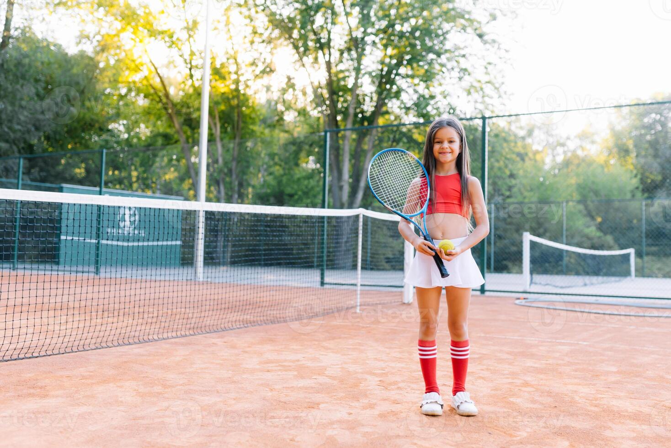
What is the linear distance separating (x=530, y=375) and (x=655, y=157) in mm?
23014

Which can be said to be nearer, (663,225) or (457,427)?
(457,427)

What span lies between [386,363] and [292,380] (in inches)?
32.0

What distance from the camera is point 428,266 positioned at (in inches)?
114

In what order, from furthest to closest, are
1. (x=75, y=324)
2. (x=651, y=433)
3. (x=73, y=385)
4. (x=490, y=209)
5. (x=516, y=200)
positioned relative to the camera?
(x=516, y=200) → (x=490, y=209) → (x=75, y=324) → (x=73, y=385) → (x=651, y=433)

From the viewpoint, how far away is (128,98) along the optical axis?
2336 centimetres

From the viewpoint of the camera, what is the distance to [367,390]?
3.26 m

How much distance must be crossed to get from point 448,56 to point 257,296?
31.9 ft

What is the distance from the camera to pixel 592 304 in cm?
852

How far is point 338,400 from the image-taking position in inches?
119

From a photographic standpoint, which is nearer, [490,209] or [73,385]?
[73,385]

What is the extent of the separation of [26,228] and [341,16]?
9.91 meters

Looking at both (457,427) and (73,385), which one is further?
(73,385)

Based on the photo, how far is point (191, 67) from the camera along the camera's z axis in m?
18.3

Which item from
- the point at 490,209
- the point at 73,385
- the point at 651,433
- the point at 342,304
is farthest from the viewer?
the point at 490,209

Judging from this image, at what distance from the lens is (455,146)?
9.80 feet

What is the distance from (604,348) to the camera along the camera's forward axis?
15.8 ft

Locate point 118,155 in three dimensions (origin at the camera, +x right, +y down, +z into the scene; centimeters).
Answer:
(-723, -228, 1964)

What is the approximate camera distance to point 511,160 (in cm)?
1780

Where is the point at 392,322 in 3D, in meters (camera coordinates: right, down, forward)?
(0.60, 1.03, 6.14)

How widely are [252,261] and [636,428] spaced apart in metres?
12.6

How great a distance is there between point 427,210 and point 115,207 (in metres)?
11.7

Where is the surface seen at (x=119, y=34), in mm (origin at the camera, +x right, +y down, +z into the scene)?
(-6599, -5763, 17969)
